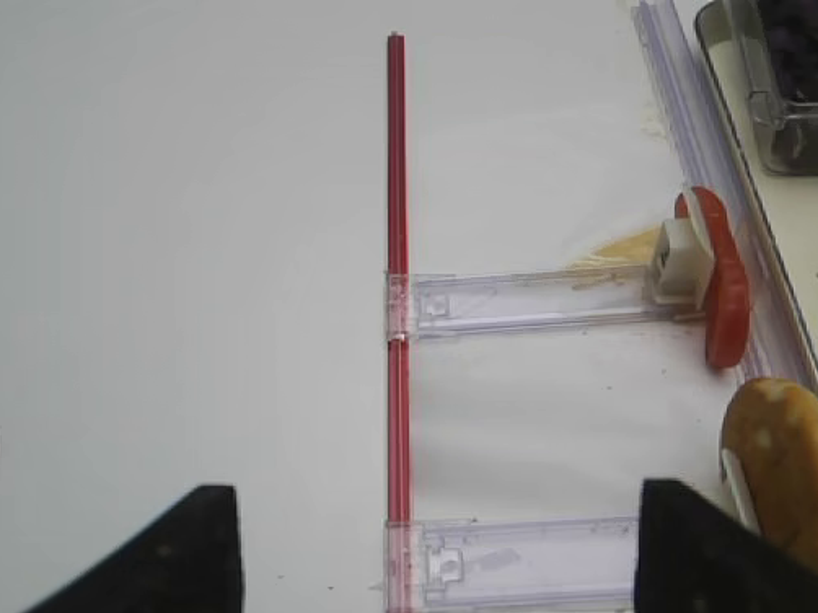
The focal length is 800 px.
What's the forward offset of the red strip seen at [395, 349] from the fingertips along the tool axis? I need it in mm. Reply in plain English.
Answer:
That'd be 268 millimeters.
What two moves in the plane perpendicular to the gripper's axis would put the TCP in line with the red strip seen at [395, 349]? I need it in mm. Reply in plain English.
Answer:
To line the gripper up with the red strip seen at [395, 349] in its own frame, it should move 17 millimeters left and 73 millimeters down.
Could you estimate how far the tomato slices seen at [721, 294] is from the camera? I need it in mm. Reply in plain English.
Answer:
Roughly 359 millimeters from the viewpoint.
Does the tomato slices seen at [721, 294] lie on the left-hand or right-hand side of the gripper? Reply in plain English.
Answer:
The tomato slices seen at [721, 294]? right.
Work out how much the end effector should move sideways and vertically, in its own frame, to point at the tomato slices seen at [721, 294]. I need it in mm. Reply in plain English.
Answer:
The in-plane displacement from the gripper axis to the tomato slices seen at [721, 294] amounts to 130 millimeters right and 36 millimeters down.
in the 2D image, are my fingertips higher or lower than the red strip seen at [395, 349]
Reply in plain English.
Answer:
The fingertips are lower in the 2D image.
